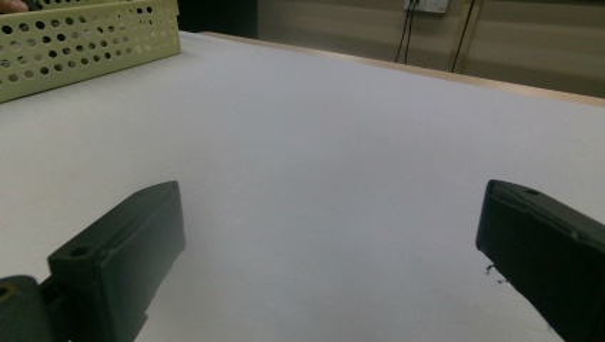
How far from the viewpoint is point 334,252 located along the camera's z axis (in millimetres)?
173

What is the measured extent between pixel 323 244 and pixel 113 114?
0.260 metres

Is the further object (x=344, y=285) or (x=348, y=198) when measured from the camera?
(x=348, y=198)

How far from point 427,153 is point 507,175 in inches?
2.32

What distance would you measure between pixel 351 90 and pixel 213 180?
0.689 feet

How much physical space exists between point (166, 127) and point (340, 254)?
0.681 ft

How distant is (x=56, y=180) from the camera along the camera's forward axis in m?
0.224

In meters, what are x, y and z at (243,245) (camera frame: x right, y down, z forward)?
(-0.033, 0.043, 0.176)

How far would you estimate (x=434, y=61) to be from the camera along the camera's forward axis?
1.395m

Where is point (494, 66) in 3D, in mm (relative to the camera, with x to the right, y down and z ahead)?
(809, -440, 1295)

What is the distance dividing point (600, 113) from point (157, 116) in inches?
17.64

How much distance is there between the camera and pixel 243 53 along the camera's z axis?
489 mm

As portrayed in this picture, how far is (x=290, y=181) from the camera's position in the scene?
0.224 m

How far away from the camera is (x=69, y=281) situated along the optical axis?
2.21 inches

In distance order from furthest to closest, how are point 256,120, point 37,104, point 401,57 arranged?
point 401,57 → point 37,104 → point 256,120

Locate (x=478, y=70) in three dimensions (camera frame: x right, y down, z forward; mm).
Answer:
(764, -434, 1333)

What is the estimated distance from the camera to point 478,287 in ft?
0.509

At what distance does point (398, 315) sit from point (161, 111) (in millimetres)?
286

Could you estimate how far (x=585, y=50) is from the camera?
1134 mm

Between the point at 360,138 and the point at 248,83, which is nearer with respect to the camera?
the point at 360,138

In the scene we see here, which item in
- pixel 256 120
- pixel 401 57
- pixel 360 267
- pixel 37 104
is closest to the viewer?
pixel 360 267

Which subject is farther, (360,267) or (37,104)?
(37,104)

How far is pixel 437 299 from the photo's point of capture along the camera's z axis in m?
0.150
